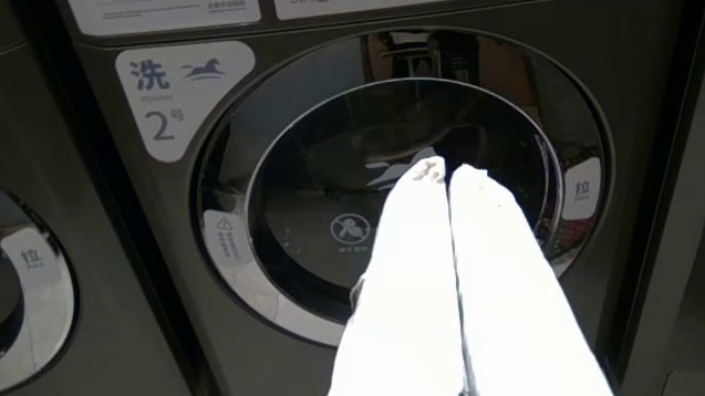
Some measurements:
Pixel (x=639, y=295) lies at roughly 45 inches from the camera.
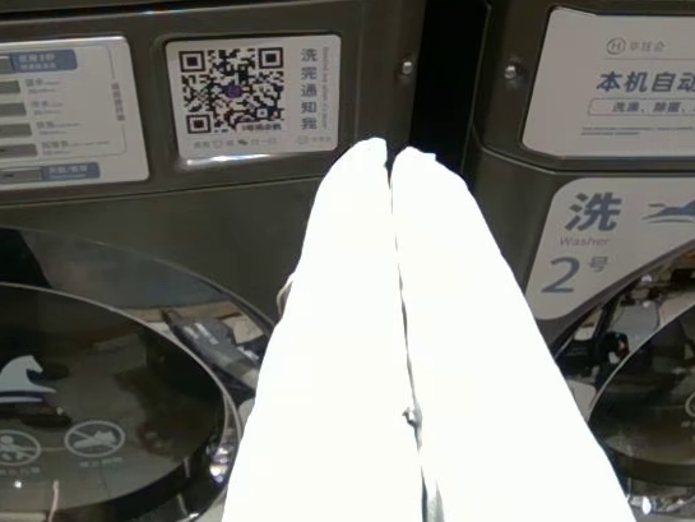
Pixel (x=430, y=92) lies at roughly 24 inches from the camera.
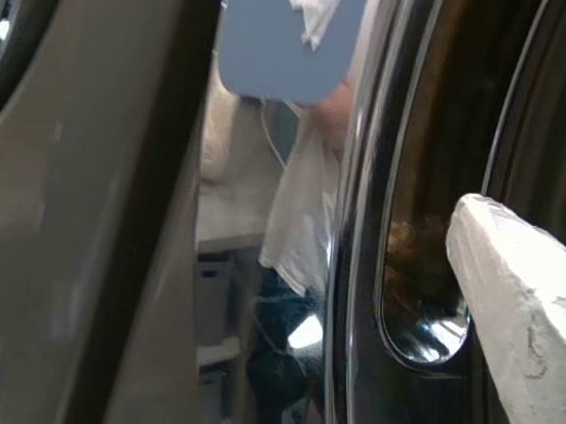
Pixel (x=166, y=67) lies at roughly 14 inches from the camera.
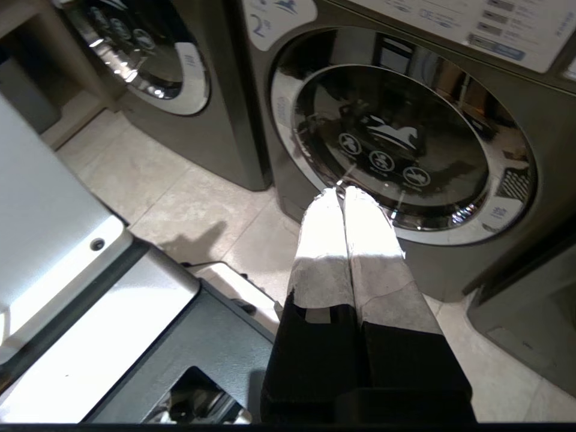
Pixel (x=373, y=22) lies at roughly 21 inches from the camera.
